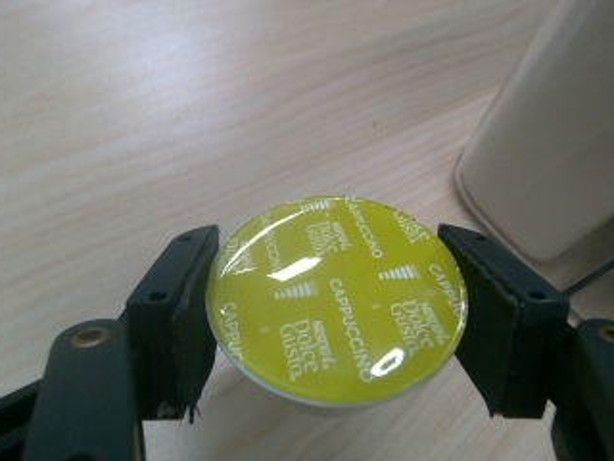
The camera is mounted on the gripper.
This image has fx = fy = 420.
[request] The pale wooden worktop at (75, 116) vs the point at (582, 125): is the first one nearer the camera? Answer yes or no.
[reply] no
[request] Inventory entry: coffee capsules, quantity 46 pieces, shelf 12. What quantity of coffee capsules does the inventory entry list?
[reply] The entry lists 46 pieces.
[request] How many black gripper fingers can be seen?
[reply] Two
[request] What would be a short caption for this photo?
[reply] Gripper holding a green cappuccino capsule
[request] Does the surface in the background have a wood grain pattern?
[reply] Yes, the surface has a pale wood grain pattern.
